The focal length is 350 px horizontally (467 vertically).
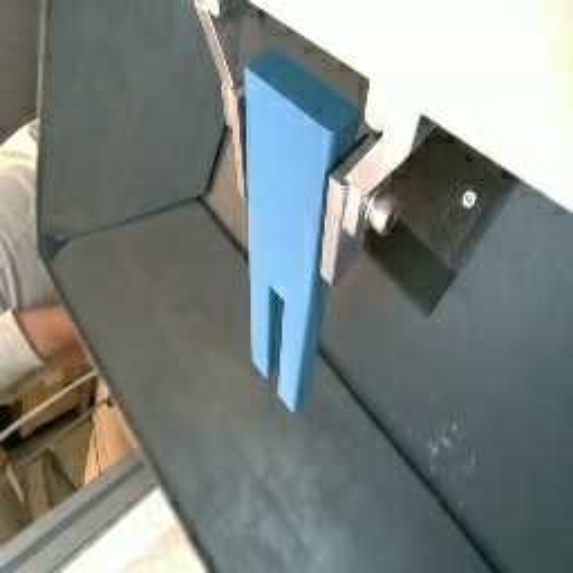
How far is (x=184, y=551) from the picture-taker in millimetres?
443

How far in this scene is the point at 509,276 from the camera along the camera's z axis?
0.29m

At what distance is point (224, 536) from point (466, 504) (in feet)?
0.81

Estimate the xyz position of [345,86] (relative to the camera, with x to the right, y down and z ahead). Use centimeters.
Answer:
(6.5, -14.8, 34.3)

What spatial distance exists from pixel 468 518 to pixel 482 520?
0.039 feet

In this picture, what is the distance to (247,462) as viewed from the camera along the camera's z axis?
1.262ft

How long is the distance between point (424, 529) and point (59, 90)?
1.773 feet

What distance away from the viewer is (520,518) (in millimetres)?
317

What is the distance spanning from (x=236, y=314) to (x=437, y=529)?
10.92 inches

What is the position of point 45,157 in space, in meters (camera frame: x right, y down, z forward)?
(-0.300, -0.124, 0.444)

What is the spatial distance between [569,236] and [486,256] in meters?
0.06

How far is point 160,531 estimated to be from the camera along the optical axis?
0.45m

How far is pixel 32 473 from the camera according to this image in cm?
221.3

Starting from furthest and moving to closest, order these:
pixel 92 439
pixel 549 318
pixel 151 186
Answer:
pixel 92 439, pixel 151 186, pixel 549 318

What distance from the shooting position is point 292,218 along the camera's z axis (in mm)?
128

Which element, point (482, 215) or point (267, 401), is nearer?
point (482, 215)

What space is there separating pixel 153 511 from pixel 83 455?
2.81 meters

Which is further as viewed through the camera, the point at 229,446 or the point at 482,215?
the point at 229,446

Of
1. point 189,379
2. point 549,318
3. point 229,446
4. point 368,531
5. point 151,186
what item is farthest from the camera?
point 151,186

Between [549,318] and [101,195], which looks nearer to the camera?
[549,318]

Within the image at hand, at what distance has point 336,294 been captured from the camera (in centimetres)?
39.1

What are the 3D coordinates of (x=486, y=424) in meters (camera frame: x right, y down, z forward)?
(0.191, 0.096, 0.320)

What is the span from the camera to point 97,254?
1.602 ft
